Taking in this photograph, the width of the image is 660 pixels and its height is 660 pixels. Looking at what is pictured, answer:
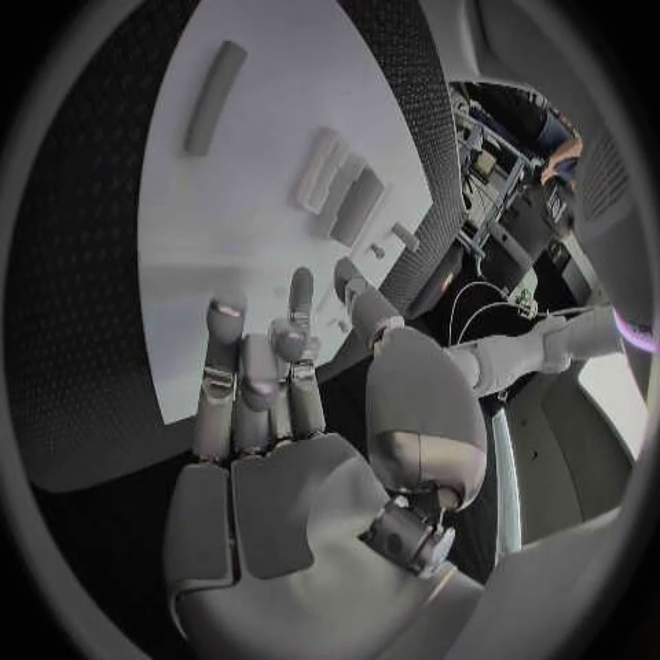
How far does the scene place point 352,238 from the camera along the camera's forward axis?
168mm

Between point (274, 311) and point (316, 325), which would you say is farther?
point (316, 325)

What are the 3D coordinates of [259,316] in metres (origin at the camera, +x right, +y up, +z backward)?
(-0.075, 0.012, -0.204)

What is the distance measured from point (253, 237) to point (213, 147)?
66mm

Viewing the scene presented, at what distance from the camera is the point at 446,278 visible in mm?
1449

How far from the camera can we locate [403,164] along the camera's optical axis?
17.9 centimetres

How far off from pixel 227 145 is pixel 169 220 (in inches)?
2.10

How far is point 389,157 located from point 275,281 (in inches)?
6.57

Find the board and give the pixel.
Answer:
(235,206)

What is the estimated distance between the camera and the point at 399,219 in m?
0.251

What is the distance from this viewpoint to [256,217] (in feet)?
0.423

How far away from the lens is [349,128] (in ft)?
0.390

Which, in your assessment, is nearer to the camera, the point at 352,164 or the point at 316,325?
the point at 352,164

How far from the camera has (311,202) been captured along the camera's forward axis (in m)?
0.145

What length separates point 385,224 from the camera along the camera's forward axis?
0.773 ft

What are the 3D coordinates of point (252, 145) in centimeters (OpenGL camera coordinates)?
(-4.7, 9.6, -9.2)

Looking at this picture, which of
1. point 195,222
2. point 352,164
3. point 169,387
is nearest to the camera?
point 195,222

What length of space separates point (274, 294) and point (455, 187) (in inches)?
17.71
